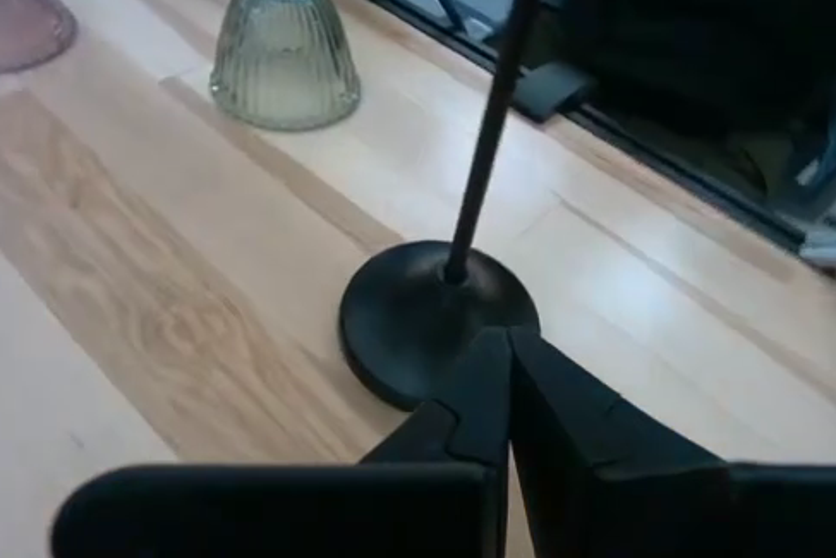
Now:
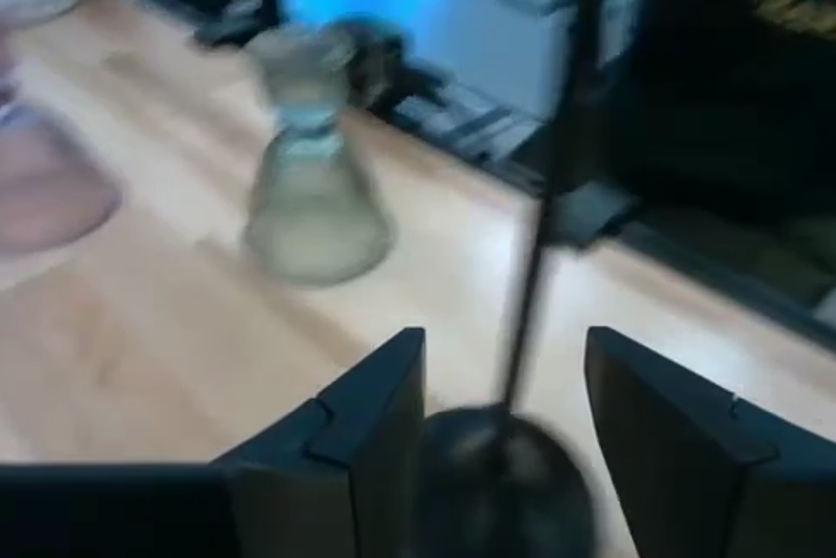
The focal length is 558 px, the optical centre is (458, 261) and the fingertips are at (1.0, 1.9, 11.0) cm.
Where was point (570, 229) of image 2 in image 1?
[529, 103]
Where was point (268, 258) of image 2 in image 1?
[234, 99]
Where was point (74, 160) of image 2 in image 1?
out of view
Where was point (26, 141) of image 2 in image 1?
out of view
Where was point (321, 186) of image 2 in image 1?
[292, 32]
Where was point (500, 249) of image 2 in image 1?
[465, 117]
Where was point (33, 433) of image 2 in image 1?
[9, 245]
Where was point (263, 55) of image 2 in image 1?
out of view
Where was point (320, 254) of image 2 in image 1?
[287, 101]
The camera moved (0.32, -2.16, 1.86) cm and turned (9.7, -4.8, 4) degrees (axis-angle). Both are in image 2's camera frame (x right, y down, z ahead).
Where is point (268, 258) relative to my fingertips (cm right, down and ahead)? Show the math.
Match in image 1: (234, 99)
Lens distortion: small
Corrected for the turn = (234, 99) rotated by (-9.7, 4.8, -4) degrees = (286, 214)
Parallax in y = 214 - 258 = -44 px
Pixels from centre = 214 - 261 = -47 px
Depth = (focal length · move down - pixels from centre · move ahead) / parallax = (558 · (-2.16) - (-47) · 1.86) / (-44) = (-1205.28 - (-87.42)) / (-44) = -1117.86 / (-44) = 25.4 cm
Right of the camera = (x - centre x) · depth / focal length = (268 - 458) · 25.4 / 558 = -8.6 cm
Down from the camera = (y - centre y) · depth / focal length = (258 - 261) · 25.4 / 558 = -0.1 cm
Offset = (right, down, depth) - fingertips = (-8.6, -0.1, 25.4) - (1.0, 1.9, 11.0) = (-9.6, -2.0, 14.4) cm
Would closing now pinch that exact spot? no
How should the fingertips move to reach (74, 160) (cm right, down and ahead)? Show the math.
Match in image 1: out of view, so can't triangulate
Depth by eye ≈ 27.0 cm
Right of the camera ≈ -18.8 cm
Down from the camera ≈ -5.0 cm
Offset = (right, down, depth) - fingertips = (-18.8, -5.0, 27.0) - (1.0, 1.9, 11.0) = (-19.8, -6.9, 16.0) cm
Would closing now pinch that exact spot? no
